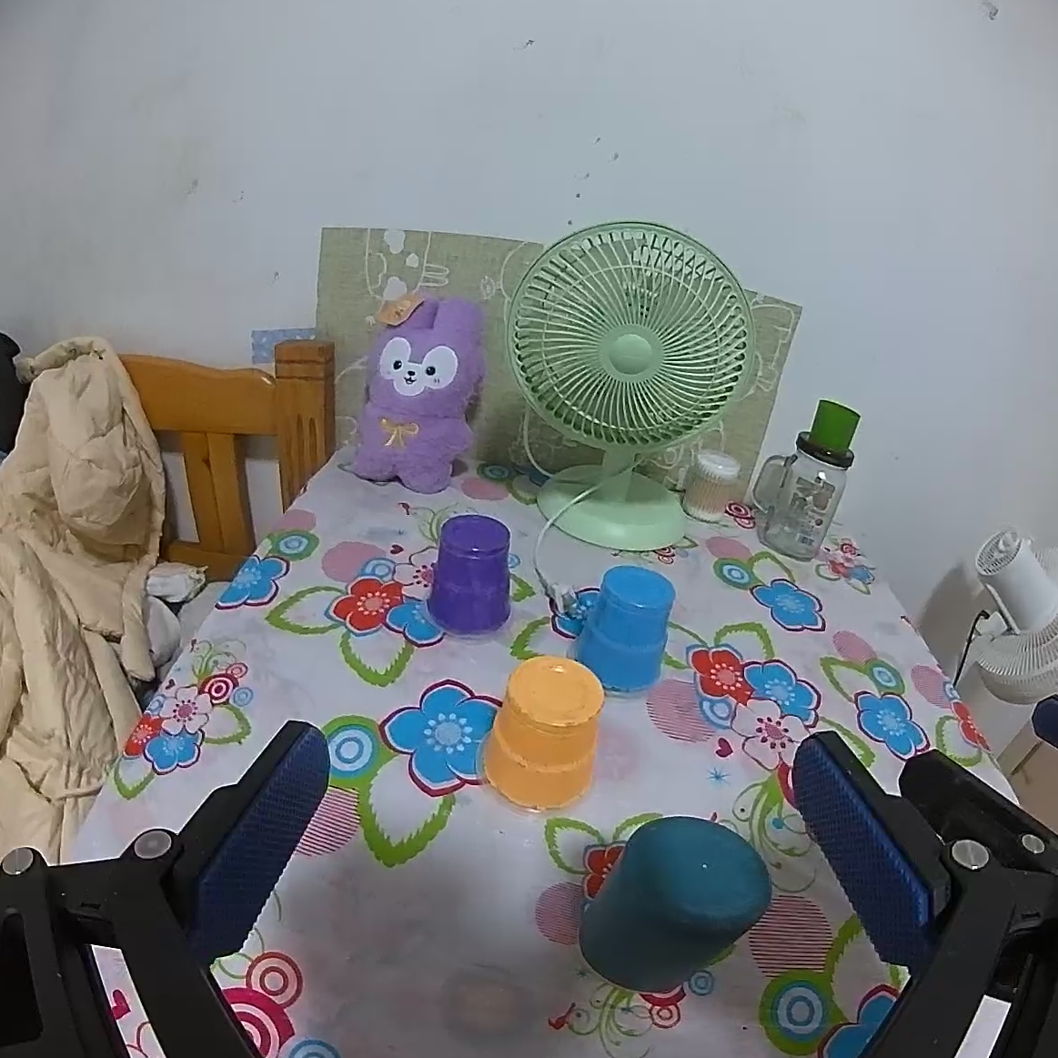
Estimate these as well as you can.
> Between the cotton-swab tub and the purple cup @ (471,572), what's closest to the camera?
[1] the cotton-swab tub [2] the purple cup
[2] the purple cup
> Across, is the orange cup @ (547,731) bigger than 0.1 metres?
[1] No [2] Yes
[1] No
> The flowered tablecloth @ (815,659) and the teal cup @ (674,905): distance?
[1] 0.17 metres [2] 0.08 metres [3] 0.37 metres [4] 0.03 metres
[3] 0.37 metres
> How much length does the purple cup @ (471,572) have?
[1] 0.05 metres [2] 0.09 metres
[2] 0.09 metres
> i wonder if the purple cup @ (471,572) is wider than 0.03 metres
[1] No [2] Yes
[2] Yes
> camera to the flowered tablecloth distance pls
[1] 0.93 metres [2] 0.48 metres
[2] 0.48 metres
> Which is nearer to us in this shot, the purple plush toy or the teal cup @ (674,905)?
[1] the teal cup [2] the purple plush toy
[1] the teal cup
